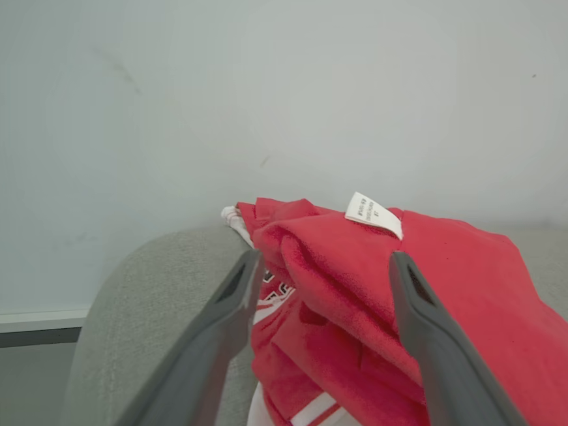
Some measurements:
Depth reading at the spot at pixel (66, 66)? Around 319 mm
Tell me how far it is between the spot at pixel (192, 29) and the spot at pixel (12, 305). Around 446 mm
Estimate the real-world distance between the spot at pixel (238, 286) and the spot at pixel (545, 86). Around 543 mm
